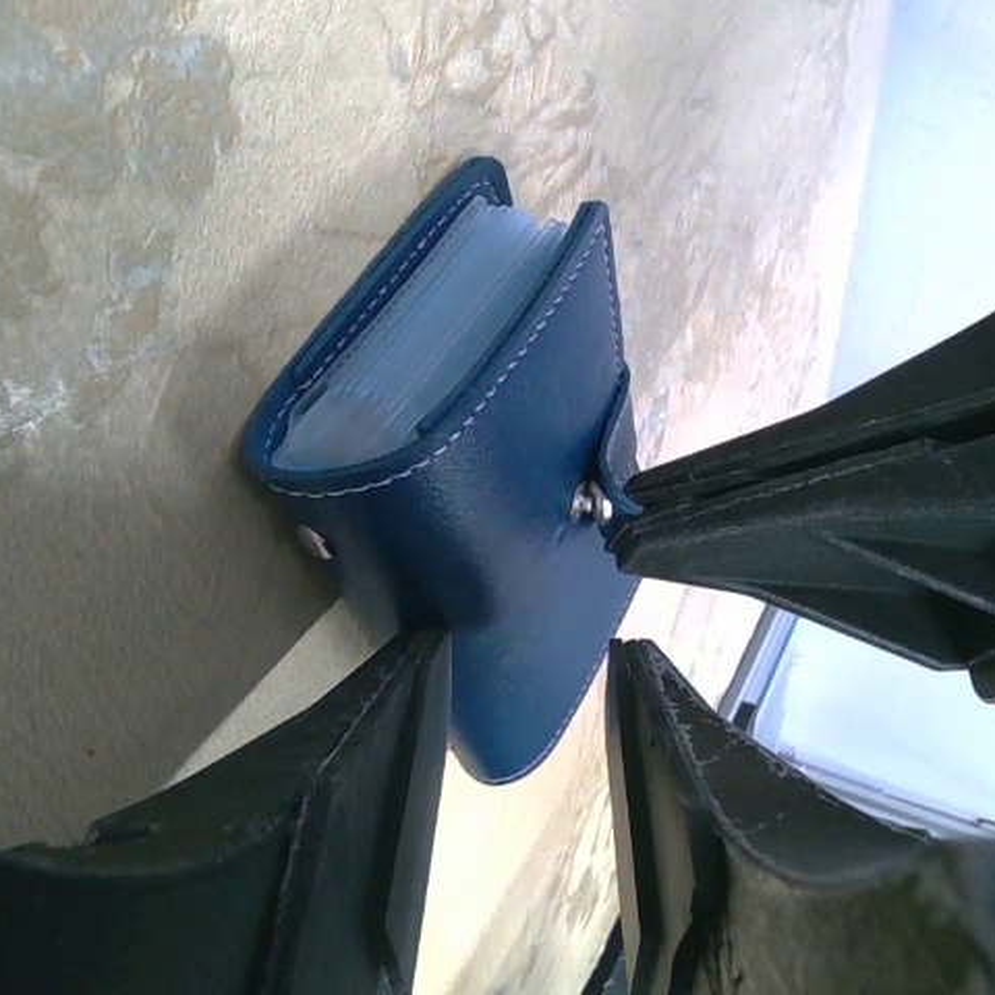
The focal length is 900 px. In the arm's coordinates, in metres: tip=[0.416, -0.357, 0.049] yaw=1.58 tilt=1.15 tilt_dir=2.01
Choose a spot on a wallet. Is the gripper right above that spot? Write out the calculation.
Wallet: pixel (452, 527)
Where the gripper would land: (472, 632)
Offset right in the picture ≈ -0.007 m
Offset up in the picture ≈ 0.024 m
Picture right, in the arm's axes = (cos(yaw), sin(yaw)) = (cos(1.58), sin(1.58)) = (-0.009, 1.000)
Picture up, in the arm's axes = (-sin(yaw), cos(yaw)) = (-1.000, -0.009)
Move = offset right * picture right + offset up * picture up = -0.007 * (-0.009, 1.000) + 0.024 * (-1.000, -0.009) = (-0.024, -0.007) m
New position = tip + move = (0.416, -0.357) + (-0.024, -0.007) = (0.392, -0.364) m
Length of the move = sqrt((-0.024)^2 + (-0.007)^2) = 0.025 m
Lined up (within 0.02 m)? 0.025 >= 0.02, so no
